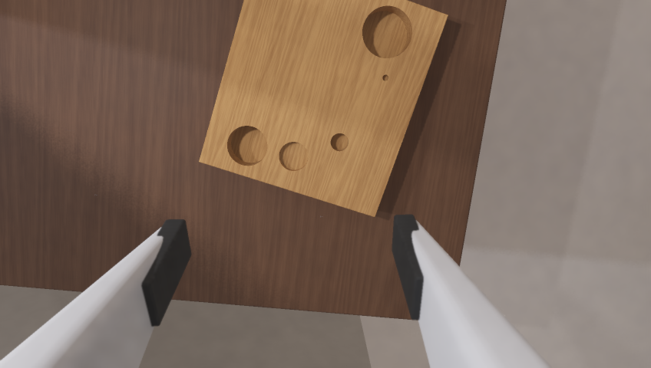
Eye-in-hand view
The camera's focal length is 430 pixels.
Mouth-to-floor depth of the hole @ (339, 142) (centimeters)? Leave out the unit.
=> 1
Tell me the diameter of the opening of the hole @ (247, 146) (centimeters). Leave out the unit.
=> 3
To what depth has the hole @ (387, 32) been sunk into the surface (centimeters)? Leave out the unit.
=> 2
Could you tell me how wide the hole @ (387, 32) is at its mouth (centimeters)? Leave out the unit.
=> 4
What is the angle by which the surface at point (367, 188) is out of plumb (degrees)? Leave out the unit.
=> 90
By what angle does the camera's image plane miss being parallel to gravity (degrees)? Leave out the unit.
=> 79
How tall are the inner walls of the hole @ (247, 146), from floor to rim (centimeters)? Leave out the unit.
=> 2
